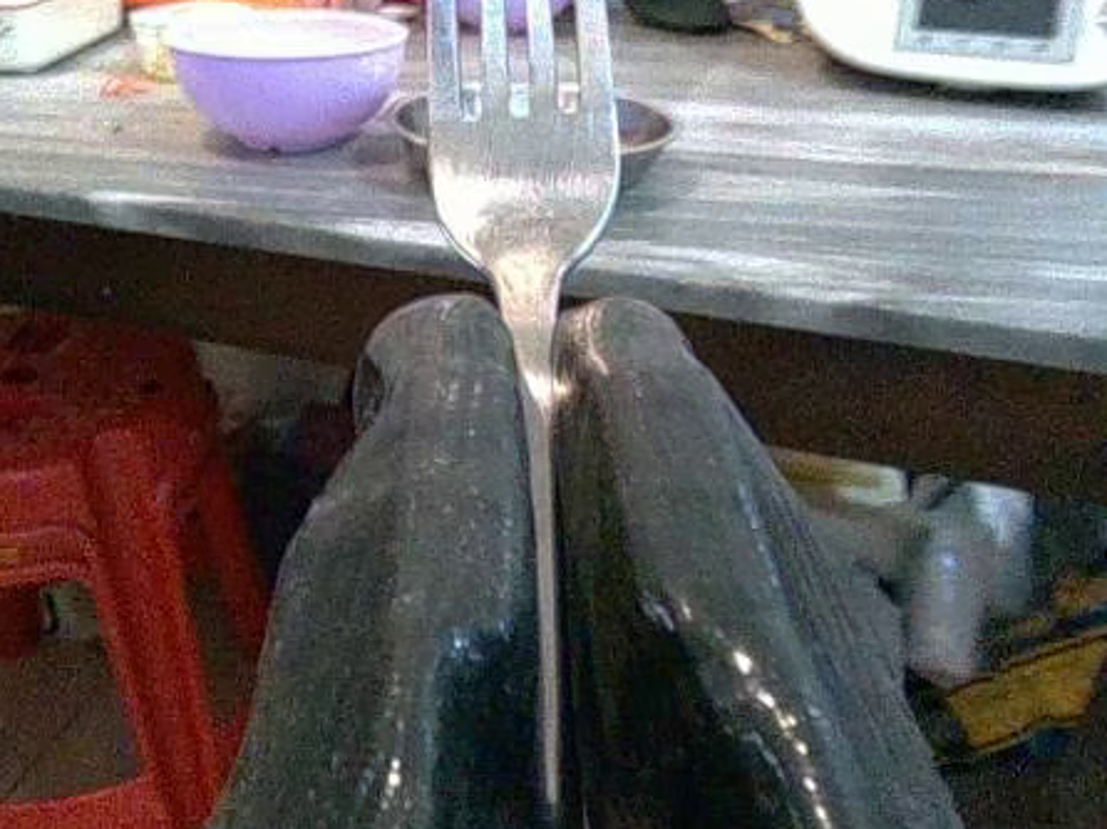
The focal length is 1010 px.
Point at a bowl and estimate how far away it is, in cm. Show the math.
Location: (276, 78)
Opposite edges: (179, 80), (395, 80)
Span in pixels = 395 - 179 = 216 px
True span: about 12.1 cm
Distance = focal length * true span / span in pixels = 1010 * 12.1 / 216 = 56.6 cm
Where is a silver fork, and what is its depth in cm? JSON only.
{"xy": [519, 165], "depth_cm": 12.2}
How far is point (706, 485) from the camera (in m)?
0.066
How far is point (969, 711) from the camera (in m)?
0.889
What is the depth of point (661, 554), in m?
0.062
